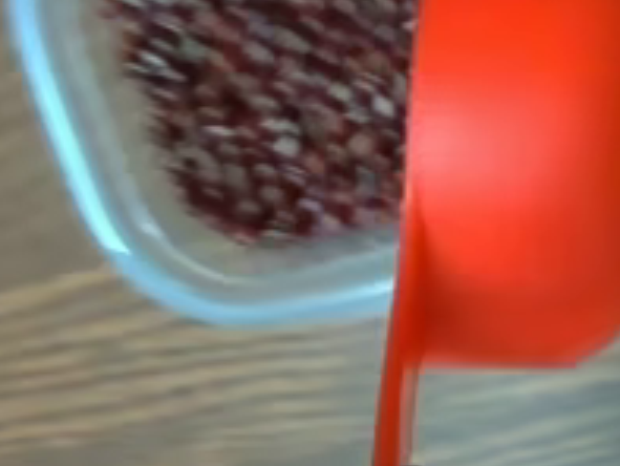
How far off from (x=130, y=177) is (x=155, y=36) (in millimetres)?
37

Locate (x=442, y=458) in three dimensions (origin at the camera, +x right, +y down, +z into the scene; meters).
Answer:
(0.040, 0.067, 0.302)

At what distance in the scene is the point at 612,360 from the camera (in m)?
0.28

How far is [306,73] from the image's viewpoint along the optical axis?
255 mm

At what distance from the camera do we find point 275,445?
322mm

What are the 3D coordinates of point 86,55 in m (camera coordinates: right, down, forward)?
(-0.051, -0.041, 0.245)

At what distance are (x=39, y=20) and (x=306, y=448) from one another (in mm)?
153

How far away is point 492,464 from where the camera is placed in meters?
0.30

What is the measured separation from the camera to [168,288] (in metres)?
0.24

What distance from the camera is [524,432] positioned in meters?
0.29

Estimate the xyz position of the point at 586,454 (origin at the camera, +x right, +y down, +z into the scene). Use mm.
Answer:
(80, 64, 287)

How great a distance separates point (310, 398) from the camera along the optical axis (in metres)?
0.31

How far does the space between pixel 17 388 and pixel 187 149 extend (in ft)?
0.44

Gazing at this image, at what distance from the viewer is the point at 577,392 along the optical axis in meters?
0.28

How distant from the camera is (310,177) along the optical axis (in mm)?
258
